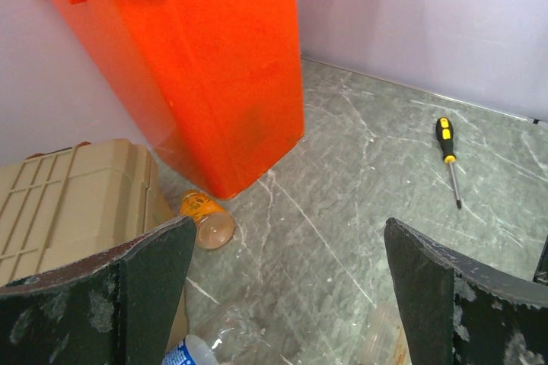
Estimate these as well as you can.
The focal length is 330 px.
Quick one: lateral offset from the jaws to the bottle seen at (214, 220)? No need to be exact.
left: 12 centimeters
